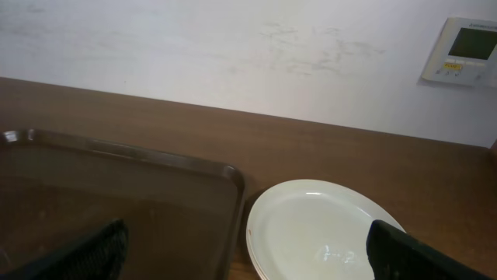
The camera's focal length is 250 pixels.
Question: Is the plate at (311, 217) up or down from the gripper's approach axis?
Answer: Down.

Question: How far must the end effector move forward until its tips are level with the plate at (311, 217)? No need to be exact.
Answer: 18 centimetres.

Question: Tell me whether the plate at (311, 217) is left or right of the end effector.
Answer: Right.

